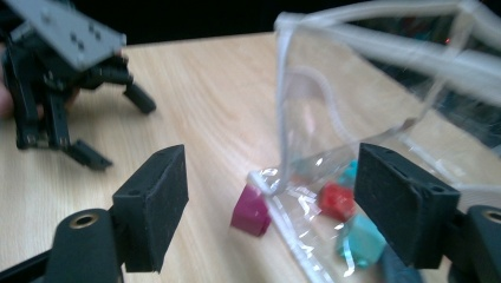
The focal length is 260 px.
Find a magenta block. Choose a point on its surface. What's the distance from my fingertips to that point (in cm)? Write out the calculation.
Where the fingertips would meet: at (270, 156), depth ≈ 11.2 cm
Magenta block: at (251, 219), depth ≈ 22.4 cm
Ahead = object depth - fingertip depth = 22.4 - 11.2 = 11.2 cm
Right of the fingertips ≈ -0.8 cm
Down from the fingertips ≈ 6.2 cm
Distance = √(ahead² + right² + down²) = √(11.2² + (-0.8)² + 6.2²) = 12.8 cm
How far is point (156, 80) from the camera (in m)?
0.380
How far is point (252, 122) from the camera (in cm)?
35.1
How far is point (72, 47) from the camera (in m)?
0.203
